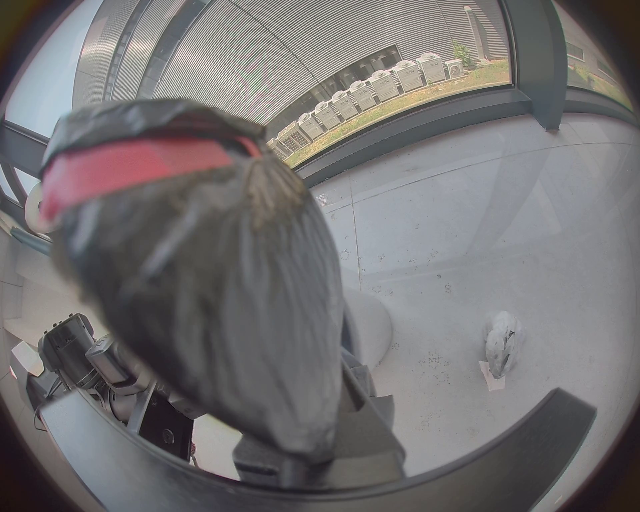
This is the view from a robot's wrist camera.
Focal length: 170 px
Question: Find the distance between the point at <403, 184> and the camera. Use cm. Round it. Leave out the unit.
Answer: 41

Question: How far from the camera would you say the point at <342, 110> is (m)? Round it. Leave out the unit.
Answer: 0.42

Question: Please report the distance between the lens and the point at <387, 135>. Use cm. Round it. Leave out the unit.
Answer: 41

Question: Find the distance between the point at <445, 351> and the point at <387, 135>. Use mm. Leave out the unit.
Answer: 556

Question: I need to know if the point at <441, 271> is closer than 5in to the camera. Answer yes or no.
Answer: no

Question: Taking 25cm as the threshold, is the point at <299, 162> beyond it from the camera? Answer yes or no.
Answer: yes

